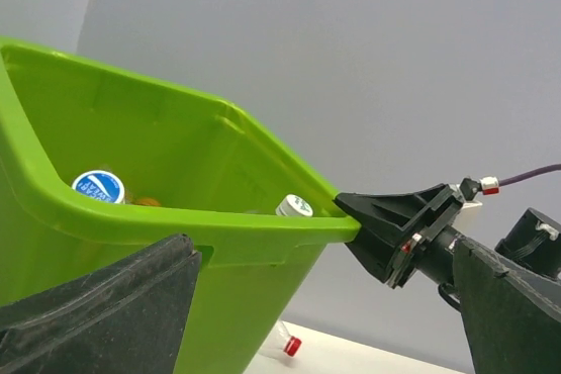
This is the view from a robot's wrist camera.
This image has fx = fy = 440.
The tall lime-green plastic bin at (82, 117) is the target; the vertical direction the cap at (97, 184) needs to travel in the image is up.
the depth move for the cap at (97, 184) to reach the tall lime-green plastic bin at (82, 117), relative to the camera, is farther
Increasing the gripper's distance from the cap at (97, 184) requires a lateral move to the right.
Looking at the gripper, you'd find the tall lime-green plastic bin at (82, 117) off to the left in this shot.
